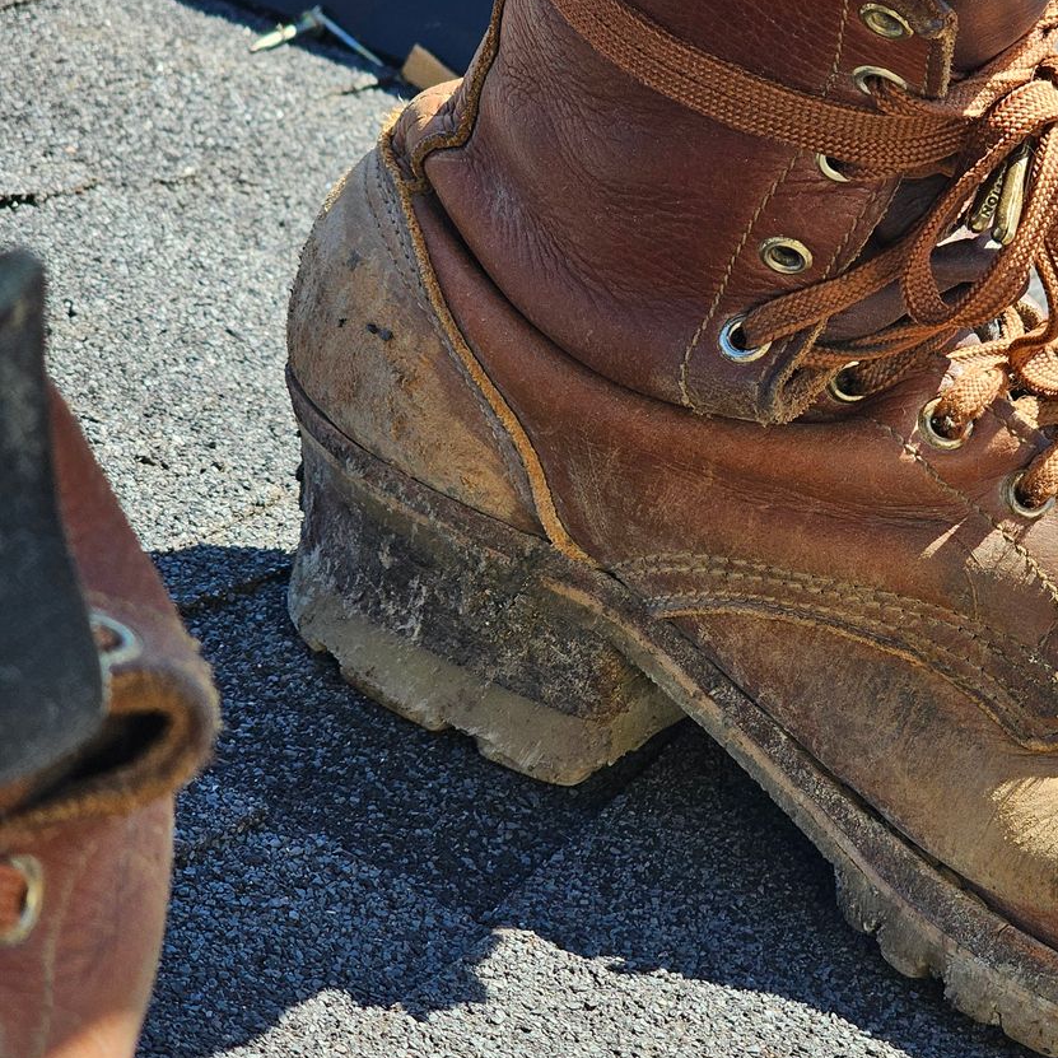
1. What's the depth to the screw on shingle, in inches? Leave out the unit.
31.5
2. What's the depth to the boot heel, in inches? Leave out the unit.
21.3
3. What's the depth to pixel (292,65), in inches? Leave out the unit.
30.7
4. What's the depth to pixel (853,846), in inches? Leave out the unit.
20.2
